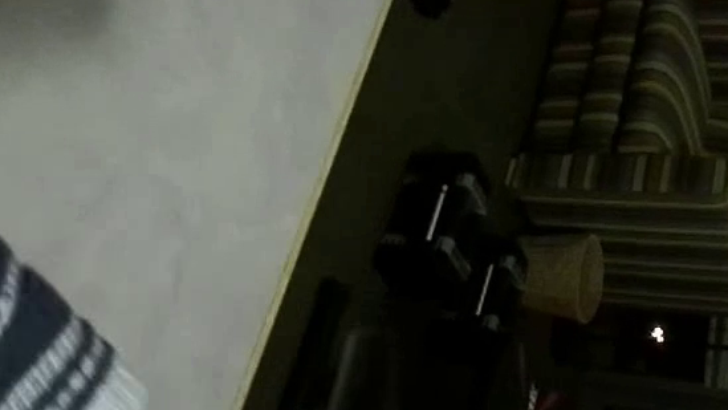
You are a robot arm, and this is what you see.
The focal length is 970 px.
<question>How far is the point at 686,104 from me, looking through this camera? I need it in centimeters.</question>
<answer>~337.8 cm.</answer>
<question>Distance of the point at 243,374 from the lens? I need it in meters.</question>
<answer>~0.395 m.</answer>
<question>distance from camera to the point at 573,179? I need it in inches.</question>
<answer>~127.2 in.</answer>
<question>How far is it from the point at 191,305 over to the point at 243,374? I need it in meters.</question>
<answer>~0.046 m.</answer>
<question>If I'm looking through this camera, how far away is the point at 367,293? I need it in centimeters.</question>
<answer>~229.2 cm.</answer>
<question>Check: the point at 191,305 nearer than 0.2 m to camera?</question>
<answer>No.</answer>
